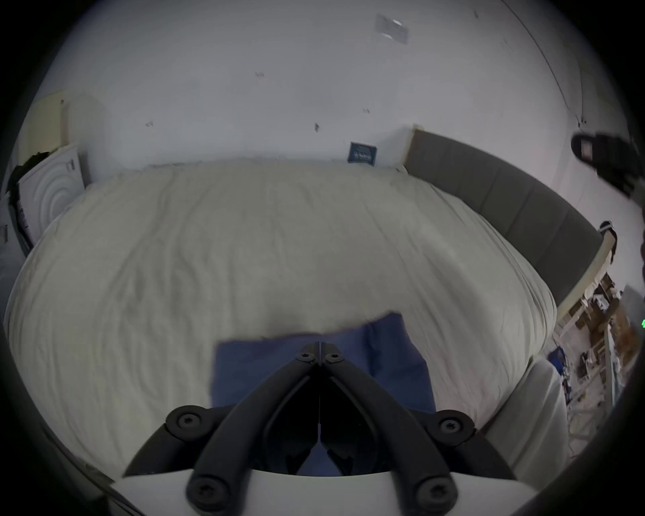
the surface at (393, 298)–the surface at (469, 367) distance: 16.7 centimetres.
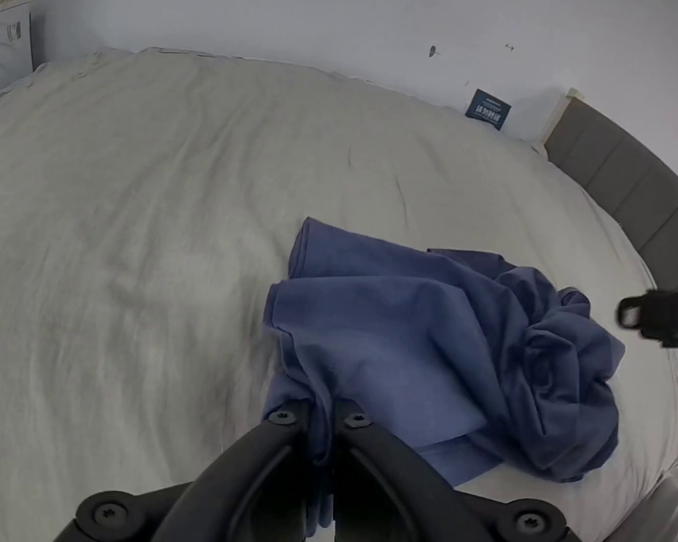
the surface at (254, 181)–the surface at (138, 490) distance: 28.2 centimetres.
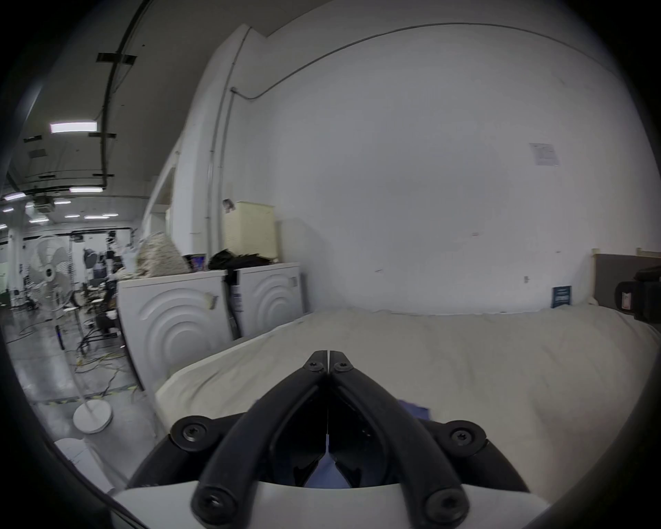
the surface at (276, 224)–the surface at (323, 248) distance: 56.8 centimetres.
